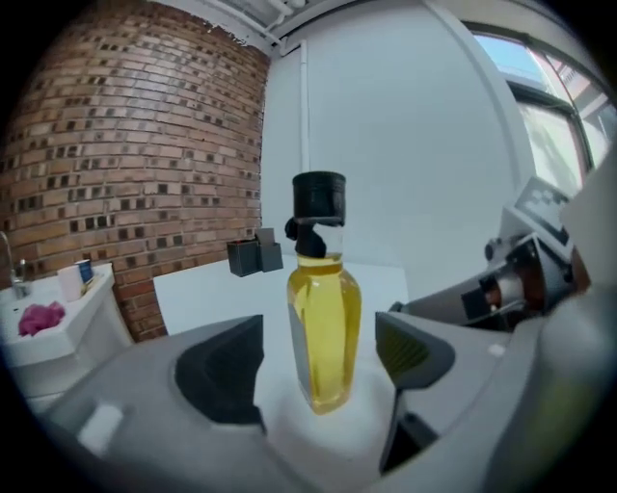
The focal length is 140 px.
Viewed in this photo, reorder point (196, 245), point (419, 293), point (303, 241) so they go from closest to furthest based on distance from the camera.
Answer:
1. point (303, 241)
2. point (419, 293)
3. point (196, 245)

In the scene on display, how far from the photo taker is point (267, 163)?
0.817 meters

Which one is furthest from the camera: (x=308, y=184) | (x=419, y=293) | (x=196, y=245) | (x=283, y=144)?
(x=283, y=144)

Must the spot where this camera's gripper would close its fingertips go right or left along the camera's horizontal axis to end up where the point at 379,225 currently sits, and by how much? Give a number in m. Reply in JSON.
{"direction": "right", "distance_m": 0.244}

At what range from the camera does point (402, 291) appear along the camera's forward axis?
33.0 cm

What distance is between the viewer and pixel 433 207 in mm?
416

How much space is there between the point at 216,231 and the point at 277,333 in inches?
26.74

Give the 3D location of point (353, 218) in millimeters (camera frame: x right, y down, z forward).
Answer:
(162, -106, 587)

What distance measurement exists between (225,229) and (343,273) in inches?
32.29

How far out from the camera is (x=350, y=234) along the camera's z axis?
1.977 ft

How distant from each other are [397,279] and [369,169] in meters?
0.422

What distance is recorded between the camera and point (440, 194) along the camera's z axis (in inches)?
15.53

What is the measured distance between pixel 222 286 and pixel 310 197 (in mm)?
448

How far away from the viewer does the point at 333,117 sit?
1.825 feet

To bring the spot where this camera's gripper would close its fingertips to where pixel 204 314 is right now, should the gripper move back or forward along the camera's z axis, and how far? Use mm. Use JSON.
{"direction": "forward", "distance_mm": 139}

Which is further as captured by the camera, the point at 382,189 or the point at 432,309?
the point at 382,189

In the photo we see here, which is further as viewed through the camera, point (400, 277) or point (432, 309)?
point (400, 277)

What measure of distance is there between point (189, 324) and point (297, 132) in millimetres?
899

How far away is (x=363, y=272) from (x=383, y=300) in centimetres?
19.1

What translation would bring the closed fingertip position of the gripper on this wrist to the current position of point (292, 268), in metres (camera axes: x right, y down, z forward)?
(-0.092, 0.042, 0.445)

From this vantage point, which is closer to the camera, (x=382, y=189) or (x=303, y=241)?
(x=303, y=241)

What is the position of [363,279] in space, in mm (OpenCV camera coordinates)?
(151, 110, 422)

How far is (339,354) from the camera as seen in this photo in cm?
8.0

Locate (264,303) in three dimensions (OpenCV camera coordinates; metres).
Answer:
(-0.114, 0.139, 0.311)

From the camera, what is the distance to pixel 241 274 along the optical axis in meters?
0.451

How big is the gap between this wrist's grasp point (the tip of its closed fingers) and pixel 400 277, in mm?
407

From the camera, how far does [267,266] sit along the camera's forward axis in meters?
0.503
